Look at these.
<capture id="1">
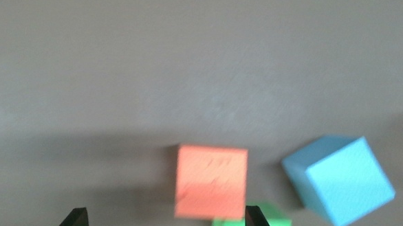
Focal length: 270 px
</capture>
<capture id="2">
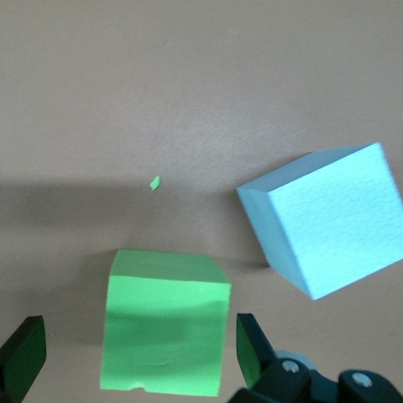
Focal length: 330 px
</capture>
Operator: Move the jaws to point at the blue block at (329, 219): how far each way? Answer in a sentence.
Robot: To aim the arm at the blue block at (329, 219), jog it 9.2 cm right and 5.2 cm up.
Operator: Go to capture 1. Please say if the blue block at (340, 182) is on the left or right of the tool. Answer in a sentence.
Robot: Compared with the jaws, the blue block at (340, 182) is off to the right.
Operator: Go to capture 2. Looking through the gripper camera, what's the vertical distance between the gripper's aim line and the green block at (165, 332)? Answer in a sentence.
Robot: In end-effector coordinates, the vertical delta from the gripper's pointing axis to the green block at (165, 332) is 0.3 cm down.
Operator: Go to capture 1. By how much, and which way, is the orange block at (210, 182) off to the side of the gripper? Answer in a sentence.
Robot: The side-to-side move that centers the gripper on the orange block at (210, 182) is 3.4 cm right.
